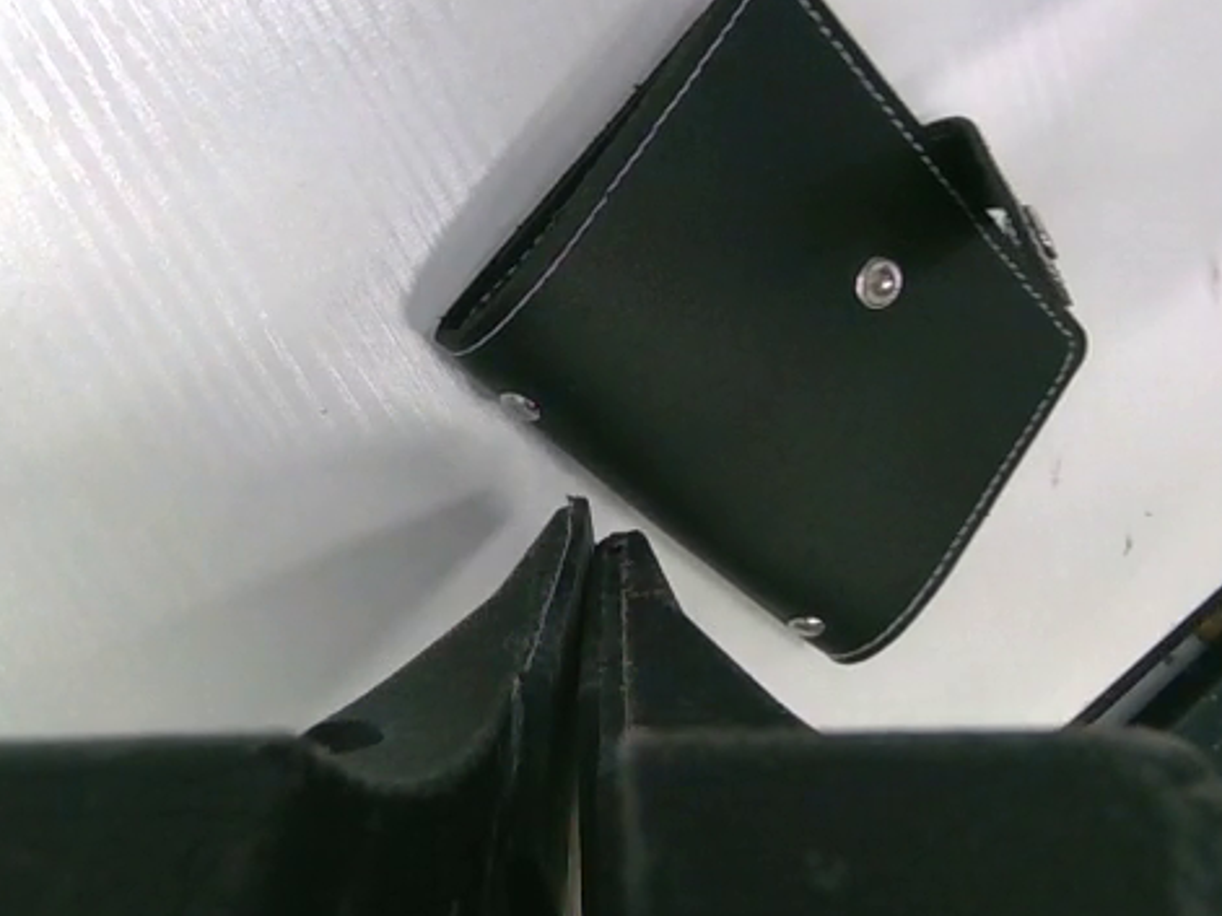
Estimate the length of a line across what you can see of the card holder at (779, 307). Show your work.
True size ~ 8.4 cm
Edges: (643, 509), (969, 122)
Size in the image = sqrt((969 - 643)**2 + (509 - 122)**2) = 506 px
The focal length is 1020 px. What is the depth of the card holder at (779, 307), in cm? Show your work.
Distance from the camera = focal length * true size / size in the image = 1020 * 8.4 / 506 = 16.9 cm
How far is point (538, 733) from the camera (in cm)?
7.6
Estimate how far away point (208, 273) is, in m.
0.137
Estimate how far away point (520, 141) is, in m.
0.152
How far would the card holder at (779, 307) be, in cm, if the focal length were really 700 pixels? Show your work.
Distance from the camera = focal length * true size / size in the image = 700 * 8.4 / 506 = 11.6 cm
